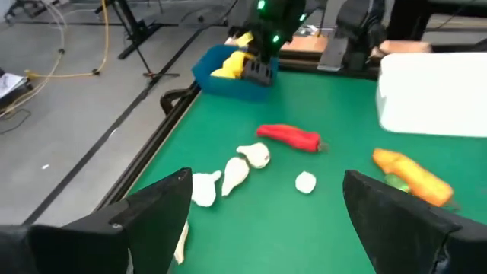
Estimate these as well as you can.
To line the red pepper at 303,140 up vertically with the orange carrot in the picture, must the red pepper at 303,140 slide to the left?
no
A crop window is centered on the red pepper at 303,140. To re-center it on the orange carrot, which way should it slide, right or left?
right
